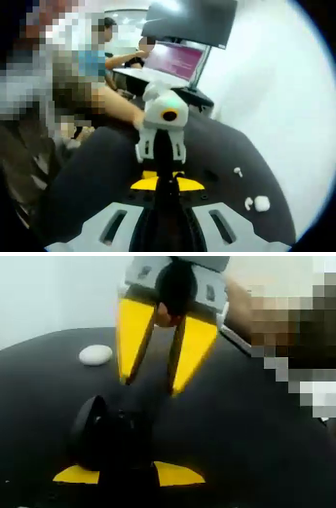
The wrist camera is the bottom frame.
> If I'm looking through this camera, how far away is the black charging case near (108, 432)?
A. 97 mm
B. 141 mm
A. 97 mm
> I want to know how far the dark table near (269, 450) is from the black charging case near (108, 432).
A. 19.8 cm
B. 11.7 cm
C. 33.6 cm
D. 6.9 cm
B. 11.7 cm
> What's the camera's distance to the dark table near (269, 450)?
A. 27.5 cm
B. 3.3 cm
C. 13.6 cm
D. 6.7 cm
C. 13.6 cm
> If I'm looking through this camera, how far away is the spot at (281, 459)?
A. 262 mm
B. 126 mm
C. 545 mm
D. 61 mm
B. 126 mm
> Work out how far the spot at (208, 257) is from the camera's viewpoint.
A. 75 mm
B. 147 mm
B. 147 mm
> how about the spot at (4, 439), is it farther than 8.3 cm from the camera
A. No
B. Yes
B. Yes
